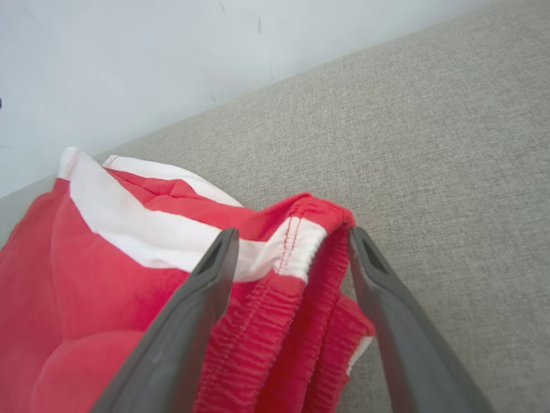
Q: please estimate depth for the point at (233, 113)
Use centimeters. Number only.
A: 26.3
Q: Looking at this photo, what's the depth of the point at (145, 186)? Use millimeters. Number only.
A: 222
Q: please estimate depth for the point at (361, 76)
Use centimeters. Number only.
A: 20.7
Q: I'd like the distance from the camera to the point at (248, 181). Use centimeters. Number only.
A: 18.8
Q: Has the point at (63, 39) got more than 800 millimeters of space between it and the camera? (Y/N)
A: N
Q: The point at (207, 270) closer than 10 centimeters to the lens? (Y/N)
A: Y
